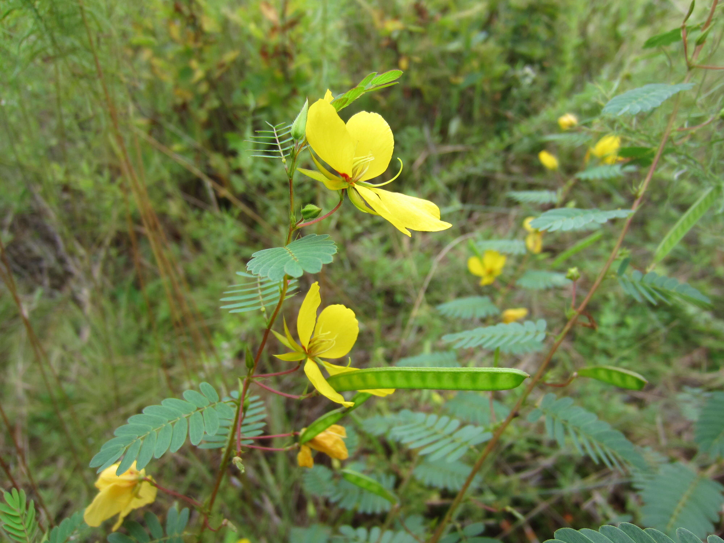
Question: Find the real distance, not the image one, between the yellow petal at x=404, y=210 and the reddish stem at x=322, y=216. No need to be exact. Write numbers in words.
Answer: one inch

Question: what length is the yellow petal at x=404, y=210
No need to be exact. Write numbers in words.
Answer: one inch

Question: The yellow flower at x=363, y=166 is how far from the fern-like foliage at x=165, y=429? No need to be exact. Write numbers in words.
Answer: three inches

